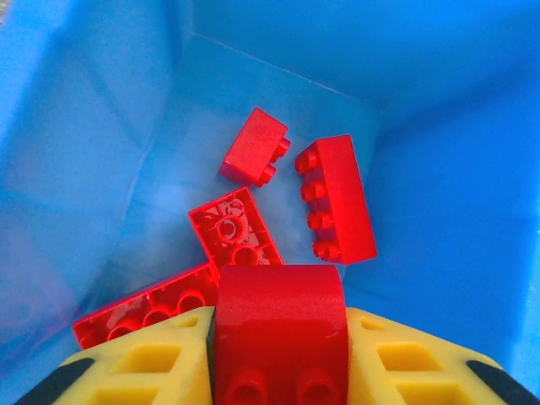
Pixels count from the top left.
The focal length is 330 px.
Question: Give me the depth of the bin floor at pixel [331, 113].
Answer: 20 cm

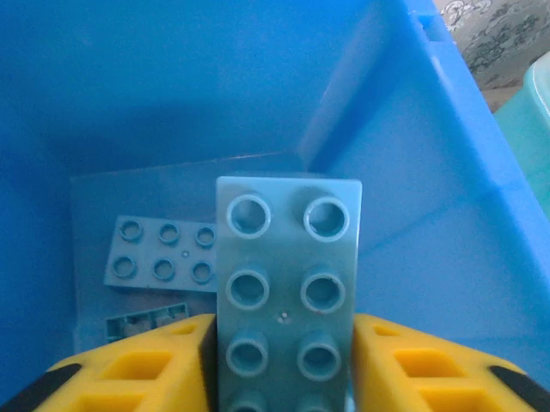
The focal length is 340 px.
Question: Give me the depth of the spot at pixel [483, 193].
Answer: 9 cm

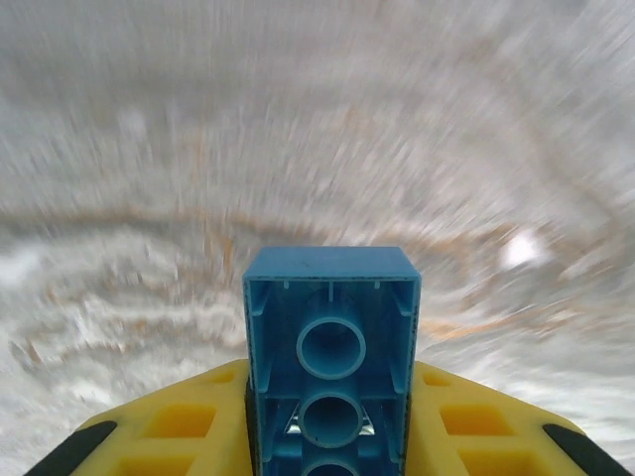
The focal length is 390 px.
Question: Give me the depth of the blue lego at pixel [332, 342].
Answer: 8 cm

